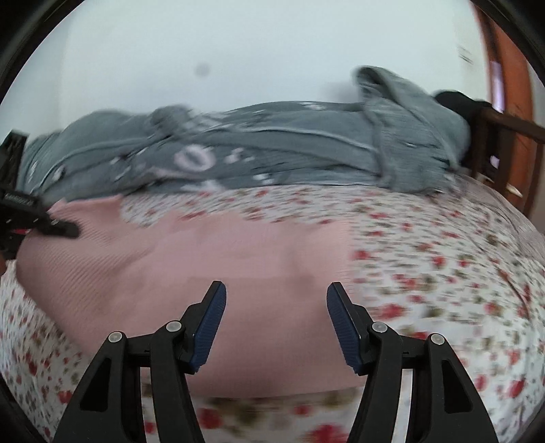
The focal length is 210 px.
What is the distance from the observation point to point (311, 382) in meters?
0.118

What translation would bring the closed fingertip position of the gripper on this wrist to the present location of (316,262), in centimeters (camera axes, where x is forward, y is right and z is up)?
(8.8, 4.1, 0.4)

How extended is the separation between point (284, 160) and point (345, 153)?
0.145 m

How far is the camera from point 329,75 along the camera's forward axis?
63.2 centimetres

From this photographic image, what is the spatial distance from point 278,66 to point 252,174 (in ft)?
1.690

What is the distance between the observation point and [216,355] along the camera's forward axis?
142 millimetres

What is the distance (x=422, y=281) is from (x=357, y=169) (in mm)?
361

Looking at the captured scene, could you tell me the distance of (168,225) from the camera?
328 millimetres

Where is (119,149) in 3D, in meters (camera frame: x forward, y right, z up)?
(0.435, -0.445, 0.233)

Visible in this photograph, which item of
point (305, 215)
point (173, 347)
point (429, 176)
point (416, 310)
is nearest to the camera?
point (173, 347)

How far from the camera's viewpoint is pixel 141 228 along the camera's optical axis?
32.7 cm

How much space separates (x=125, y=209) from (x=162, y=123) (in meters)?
0.254

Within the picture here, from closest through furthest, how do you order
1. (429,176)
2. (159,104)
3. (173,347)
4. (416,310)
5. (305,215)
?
(173,347) < (416,310) < (305,215) < (429,176) < (159,104)

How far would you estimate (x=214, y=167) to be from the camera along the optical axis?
0.460 metres

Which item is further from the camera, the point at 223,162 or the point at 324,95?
the point at 324,95

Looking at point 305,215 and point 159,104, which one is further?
point 159,104

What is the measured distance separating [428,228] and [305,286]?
0.266m

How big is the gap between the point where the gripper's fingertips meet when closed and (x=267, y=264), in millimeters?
105

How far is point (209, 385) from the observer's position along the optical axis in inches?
4.64

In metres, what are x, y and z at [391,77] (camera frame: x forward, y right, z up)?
(0.422, 0.339, 0.456)

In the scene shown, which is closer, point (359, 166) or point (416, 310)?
point (416, 310)

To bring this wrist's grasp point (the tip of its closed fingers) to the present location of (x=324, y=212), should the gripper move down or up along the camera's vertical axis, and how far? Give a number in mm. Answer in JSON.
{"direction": "up", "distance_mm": 72}

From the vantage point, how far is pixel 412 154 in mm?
406

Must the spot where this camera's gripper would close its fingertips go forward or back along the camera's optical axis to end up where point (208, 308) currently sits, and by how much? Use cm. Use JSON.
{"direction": "back", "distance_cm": 4.3}

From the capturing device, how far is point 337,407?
100 mm

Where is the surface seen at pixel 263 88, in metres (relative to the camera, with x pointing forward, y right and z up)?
(0.659, -0.048, 0.541)

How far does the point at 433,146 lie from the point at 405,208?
202 mm
